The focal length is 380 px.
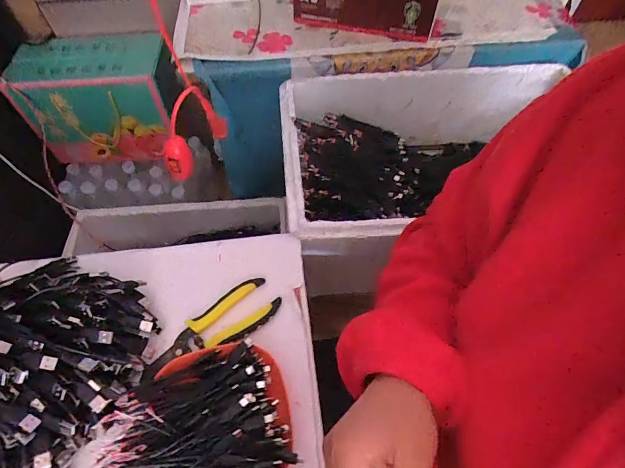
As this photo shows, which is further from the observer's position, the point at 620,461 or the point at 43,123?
the point at 43,123

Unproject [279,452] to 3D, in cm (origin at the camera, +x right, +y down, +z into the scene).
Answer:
(-3.0, 19.3, 32.6)

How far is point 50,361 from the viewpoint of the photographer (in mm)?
342

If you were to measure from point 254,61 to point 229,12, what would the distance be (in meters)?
0.14

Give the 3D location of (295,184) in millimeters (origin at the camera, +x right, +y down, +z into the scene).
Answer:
(-26, -73, 556)

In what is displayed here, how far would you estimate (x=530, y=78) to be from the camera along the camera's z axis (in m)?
0.72

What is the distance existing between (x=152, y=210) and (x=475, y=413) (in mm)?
774

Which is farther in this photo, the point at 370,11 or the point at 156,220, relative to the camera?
the point at 156,220

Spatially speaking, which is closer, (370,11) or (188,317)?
(188,317)

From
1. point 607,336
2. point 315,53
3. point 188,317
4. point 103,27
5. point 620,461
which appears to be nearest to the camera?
point 620,461

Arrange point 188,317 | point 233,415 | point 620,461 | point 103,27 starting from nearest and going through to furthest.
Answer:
point 620,461 < point 233,415 < point 188,317 < point 103,27

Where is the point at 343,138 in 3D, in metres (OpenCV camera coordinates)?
(0.048, -0.152, 0.602)

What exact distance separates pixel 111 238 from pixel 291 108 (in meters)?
0.55

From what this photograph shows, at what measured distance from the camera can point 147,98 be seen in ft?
2.57

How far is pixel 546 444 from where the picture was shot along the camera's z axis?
20.8 centimetres

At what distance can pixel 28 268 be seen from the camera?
0.47m

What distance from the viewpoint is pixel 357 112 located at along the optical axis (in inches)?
29.02

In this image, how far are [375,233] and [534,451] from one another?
0.33 metres

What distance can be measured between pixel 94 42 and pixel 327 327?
761 millimetres

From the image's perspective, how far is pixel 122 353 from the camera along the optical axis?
0.37 metres

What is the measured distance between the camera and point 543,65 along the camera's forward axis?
70.6 centimetres

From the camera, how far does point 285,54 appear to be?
65.3cm

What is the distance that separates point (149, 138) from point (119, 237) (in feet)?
0.81
